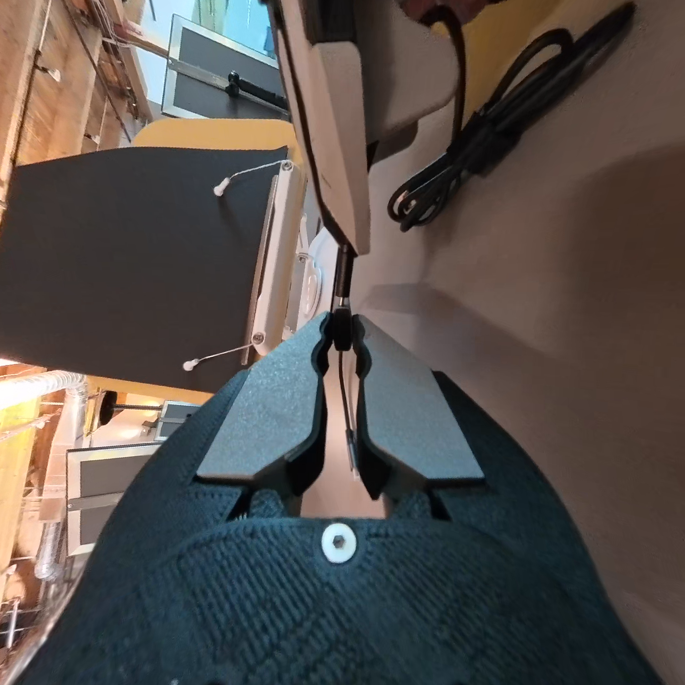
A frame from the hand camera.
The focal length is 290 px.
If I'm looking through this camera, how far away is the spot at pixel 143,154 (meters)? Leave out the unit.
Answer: 0.363
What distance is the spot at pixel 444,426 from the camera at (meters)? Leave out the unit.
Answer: 0.076
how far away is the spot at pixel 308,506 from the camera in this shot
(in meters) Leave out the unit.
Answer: 0.345
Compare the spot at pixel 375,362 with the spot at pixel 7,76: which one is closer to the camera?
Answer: spot at pixel 375,362
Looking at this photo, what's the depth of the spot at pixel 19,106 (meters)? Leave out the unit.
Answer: 2.994
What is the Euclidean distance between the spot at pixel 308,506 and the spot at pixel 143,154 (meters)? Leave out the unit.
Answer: 0.483
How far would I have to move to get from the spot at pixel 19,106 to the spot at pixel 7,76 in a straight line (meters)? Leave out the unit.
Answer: 0.257
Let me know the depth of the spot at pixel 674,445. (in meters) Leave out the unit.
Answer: 0.084
